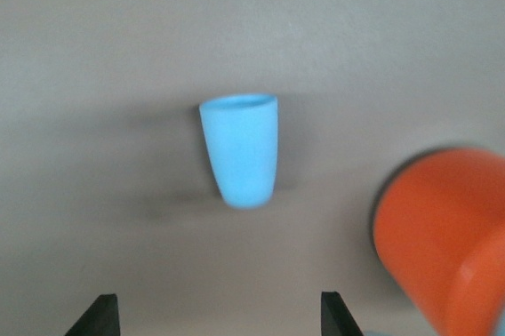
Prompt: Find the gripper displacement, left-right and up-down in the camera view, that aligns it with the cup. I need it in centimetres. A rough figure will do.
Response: Right: 1 cm and up: 6 cm.

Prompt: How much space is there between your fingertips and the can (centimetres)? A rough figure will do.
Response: About 20 cm.

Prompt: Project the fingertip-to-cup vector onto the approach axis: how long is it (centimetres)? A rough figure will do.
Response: About 17 cm.

